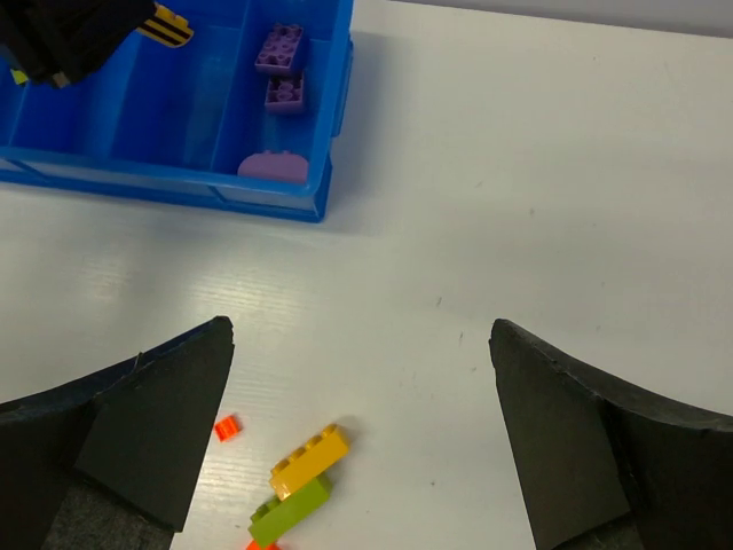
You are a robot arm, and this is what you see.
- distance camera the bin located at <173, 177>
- 329 millimetres
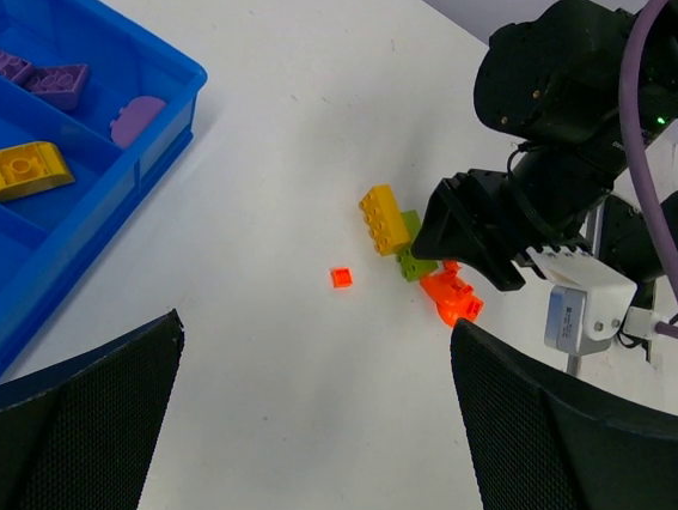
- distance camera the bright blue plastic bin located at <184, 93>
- 360 millimetres
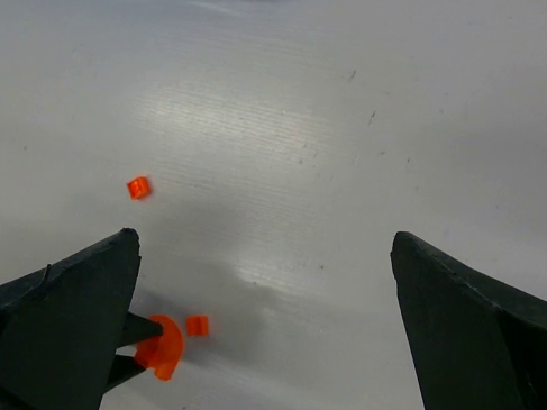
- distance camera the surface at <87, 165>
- 420 millimetres
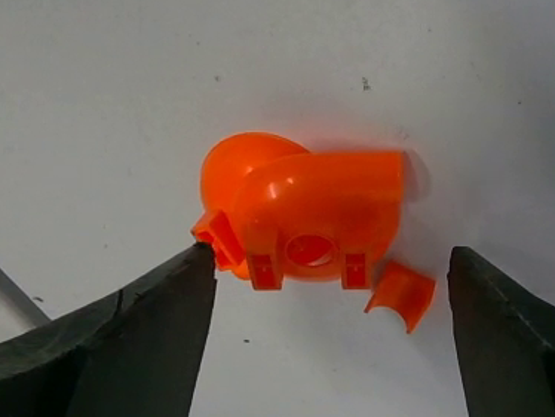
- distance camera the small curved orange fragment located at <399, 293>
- 171 millimetres
